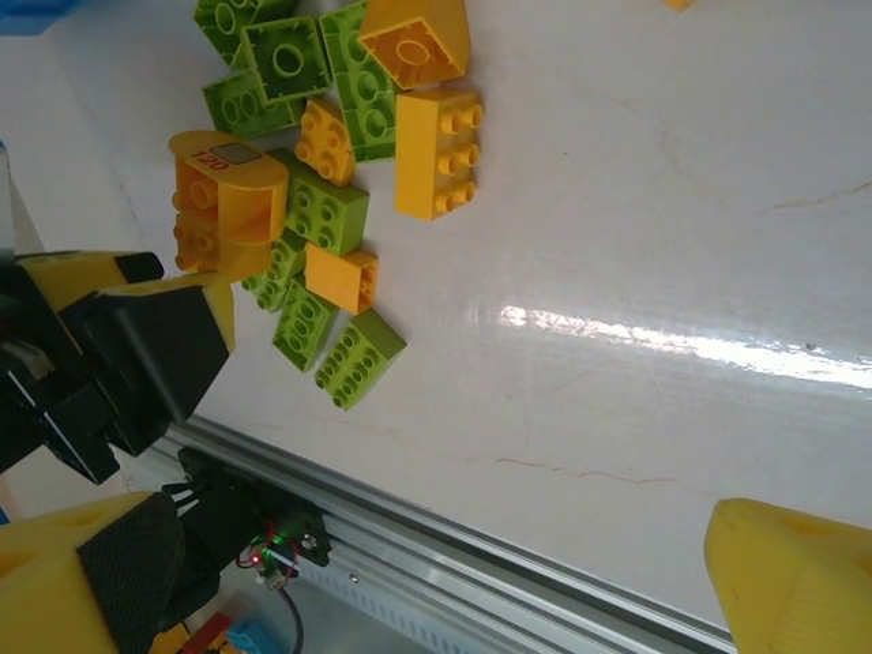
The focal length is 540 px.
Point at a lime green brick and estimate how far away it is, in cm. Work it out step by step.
Pixel: (368, 346)
Edges: (337, 343), (377, 377)
Apparent span = sqrt((377 - 337)^2 + (377 - 343)^2) = 52 px
Physical span: about 3.1 cm
Distance from the camera = focal length * physical span / apparent span = 540 * 3.1 / 52 = 32.2 cm
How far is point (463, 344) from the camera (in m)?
0.284
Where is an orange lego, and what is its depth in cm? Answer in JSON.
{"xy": [438, 119], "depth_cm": 20.1}
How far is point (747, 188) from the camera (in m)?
0.183
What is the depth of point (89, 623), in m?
0.072
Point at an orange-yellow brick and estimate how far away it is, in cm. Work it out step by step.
Pixel: (344, 279)
Edges: (306, 275), (375, 284)
Apparent span = sqrt((375 - 306)^2 + (284 - 275)^2) = 70 px
Physical span: about 4.1 cm
Distance from the camera = focal length * physical span / apparent span = 540 * 4.1 / 70 = 31.6 cm
